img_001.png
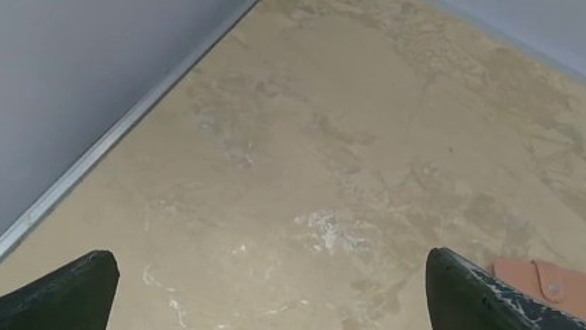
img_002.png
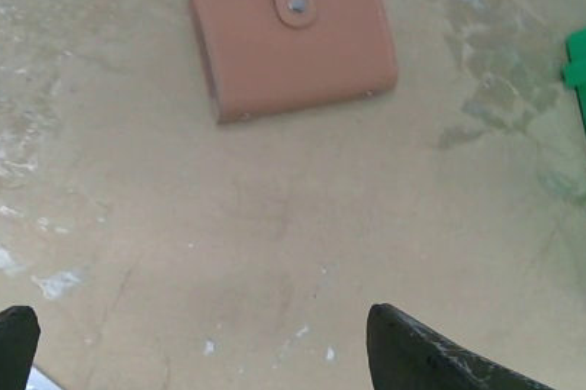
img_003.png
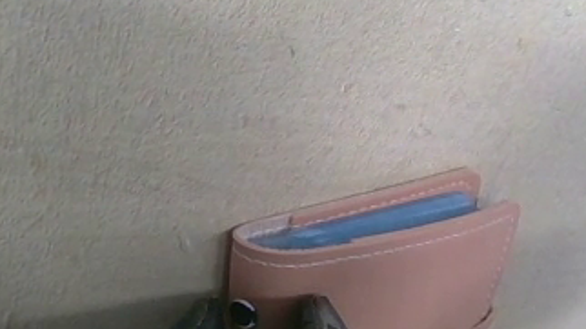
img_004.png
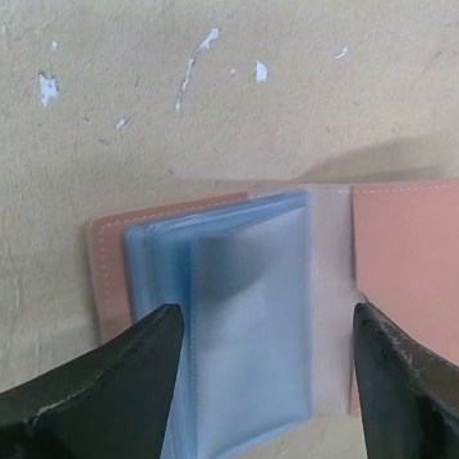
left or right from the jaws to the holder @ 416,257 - Right.
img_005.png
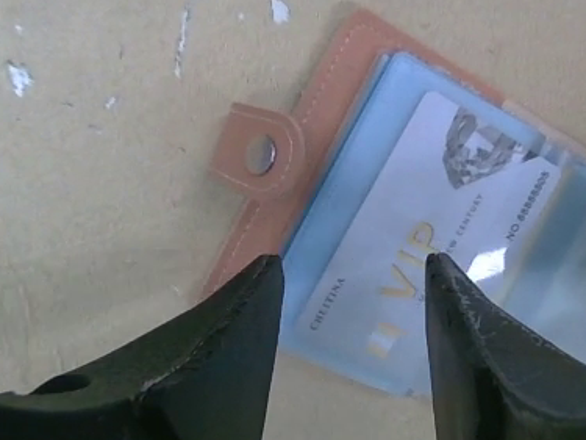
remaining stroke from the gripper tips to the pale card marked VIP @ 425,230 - 3.0cm.
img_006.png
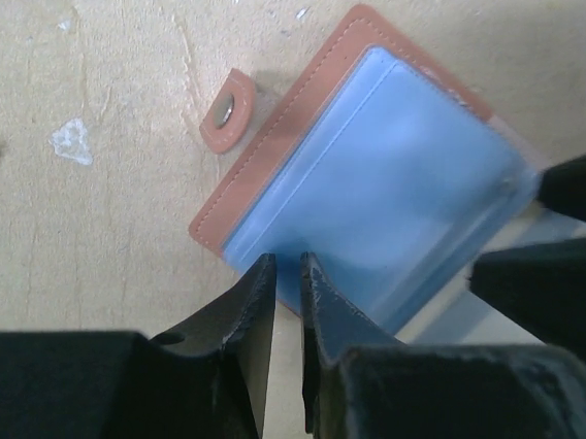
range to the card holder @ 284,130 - 14.3cm.
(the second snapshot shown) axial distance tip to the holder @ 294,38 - 19.2cm.
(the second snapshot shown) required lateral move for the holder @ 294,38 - Right.
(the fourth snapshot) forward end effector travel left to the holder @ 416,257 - 4.7cm.
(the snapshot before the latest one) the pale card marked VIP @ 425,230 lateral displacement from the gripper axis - Right: 2.1cm.
